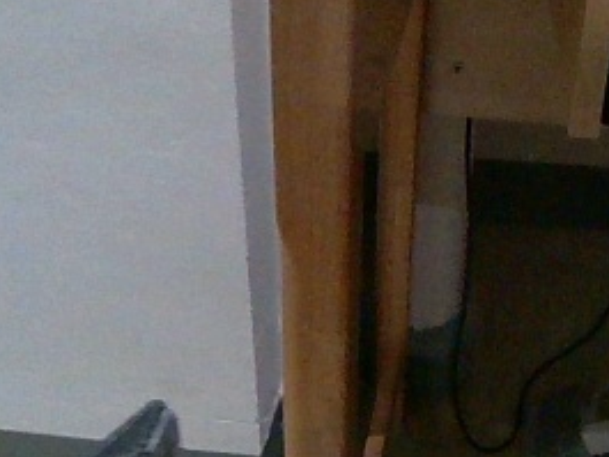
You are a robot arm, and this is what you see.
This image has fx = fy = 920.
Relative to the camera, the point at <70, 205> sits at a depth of 799 millimeters.
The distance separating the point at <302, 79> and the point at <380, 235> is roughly 587 millimeters.
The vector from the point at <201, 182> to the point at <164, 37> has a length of 122 millimeters.
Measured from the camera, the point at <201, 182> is 765 millimeters away.
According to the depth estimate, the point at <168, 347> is 863 millimeters from the camera.
